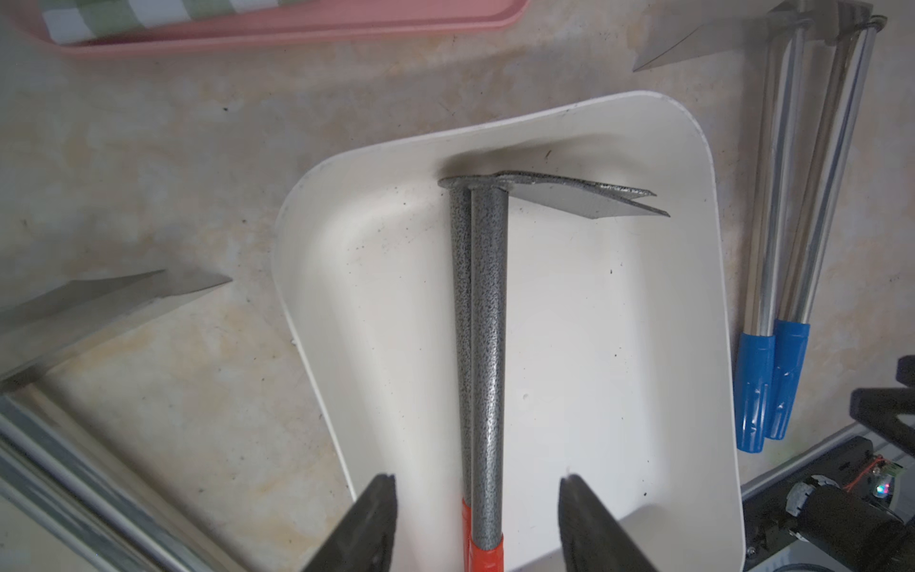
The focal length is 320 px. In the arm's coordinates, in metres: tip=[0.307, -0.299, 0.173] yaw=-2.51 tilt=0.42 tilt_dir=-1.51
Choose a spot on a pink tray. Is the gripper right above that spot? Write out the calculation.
Pink tray: at (319, 20)
Where the gripper would land: (417, 344)
Gap right in the image ≈ -0.056 m
Gap up in the image ≈ 0.197 m
Image right, in the arm's axes = (cos(yaw), sin(yaw)) = (cos(-2.51), sin(-2.51)) = (-0.807, -0.590)
Image up, in the arm's axes = (-sin(yaw), cos(yaw)) = (0.590, -0.807)
Move = gap right * image right + gap up * image up = -0.056 * (-0.807, -0.590) + 0.197 * (0.590, -0.807) = (0.161, -0.126) m
New position = tip + move = (0.307, -0.299) + (0.161, -0.126) = (0.468, -0.425) m
Length of the move = sqrt(0.161^2 + (-0.126)^2) = 0.204 m
Lined up (within 0.02 m)? 0.204 >= 0.02, so no
